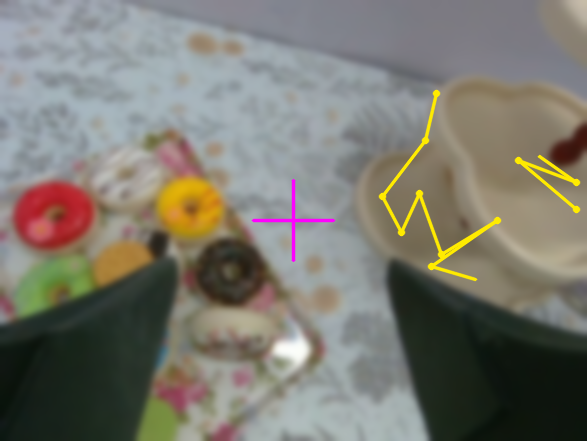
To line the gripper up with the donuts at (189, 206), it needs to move 9.4 cm to the left.
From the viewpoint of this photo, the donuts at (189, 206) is 35.2 cm away.
